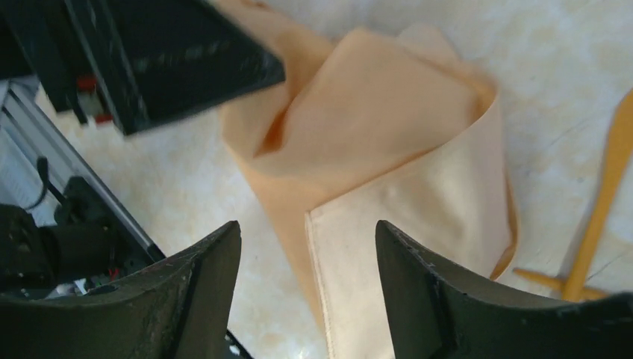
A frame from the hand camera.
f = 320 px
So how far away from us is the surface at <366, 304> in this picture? 25.3 cm
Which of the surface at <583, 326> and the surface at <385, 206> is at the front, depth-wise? The surface at <583, 326>
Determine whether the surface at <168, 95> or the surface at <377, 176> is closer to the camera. The surface at <168, 95>
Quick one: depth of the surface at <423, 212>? 22.8 cm
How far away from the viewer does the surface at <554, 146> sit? 20.3 cm
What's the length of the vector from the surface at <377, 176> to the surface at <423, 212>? 4.2 cm
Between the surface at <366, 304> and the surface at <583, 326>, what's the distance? 22.7 cm
